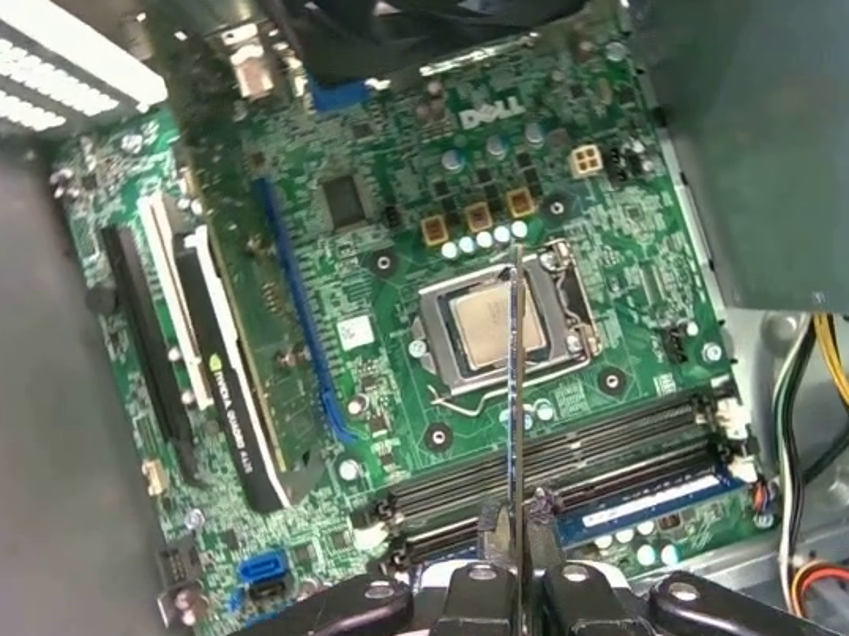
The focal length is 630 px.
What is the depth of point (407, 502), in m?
0.251
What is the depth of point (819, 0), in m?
0.154
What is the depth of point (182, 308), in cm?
24.2
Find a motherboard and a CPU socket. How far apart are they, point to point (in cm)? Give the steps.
Motherboard: pixel (292, 261), depth ~ 25.1 cm
CPU socket: pixel (460, 324), depth ~ 25.3 cm
Gap across the image ~ 7.2 cm
Depth gap = 25.3 - 25.1 = 0.2 cm
Distance = sqrt(gap across the image**2 + depth gap**2) = sqrt(7.2**2 + 0.2**2) = 7.2 cm
